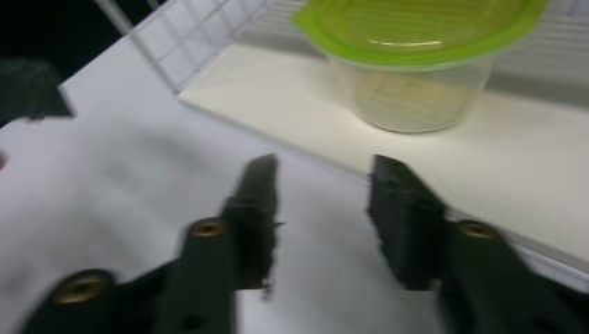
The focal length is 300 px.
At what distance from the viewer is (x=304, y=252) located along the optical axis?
16.1cm

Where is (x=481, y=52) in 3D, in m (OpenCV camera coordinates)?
(0.067, -0.041, 0.107)

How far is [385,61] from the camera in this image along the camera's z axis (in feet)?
0.391

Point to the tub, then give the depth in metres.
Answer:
(414, 66), 0.114 metres

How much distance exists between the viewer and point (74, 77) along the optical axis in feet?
1.210

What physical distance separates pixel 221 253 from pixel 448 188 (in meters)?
0.123

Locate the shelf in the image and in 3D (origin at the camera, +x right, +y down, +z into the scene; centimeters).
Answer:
(528, 160), at (11.1, -0.3, 14.2)

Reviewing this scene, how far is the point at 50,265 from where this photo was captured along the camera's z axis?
0.205 metres

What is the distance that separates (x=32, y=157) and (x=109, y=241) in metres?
0.164

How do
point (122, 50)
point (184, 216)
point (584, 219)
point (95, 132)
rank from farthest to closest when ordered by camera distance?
point (122, 50) → point (95, 132) → point (184, 216) → point (584, 219)

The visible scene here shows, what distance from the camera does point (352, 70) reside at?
0.468 feet

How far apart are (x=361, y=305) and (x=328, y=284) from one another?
1.8cm

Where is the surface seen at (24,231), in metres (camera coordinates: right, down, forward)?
(-0.208, 0.050, 0.231)

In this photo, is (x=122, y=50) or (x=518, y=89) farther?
(x=122, y=50)

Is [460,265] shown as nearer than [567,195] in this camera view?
Yes

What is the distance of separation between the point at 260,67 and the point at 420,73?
5.96 inches

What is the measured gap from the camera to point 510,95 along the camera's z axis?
165mm

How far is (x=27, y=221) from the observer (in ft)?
0.777

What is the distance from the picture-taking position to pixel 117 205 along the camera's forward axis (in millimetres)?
220
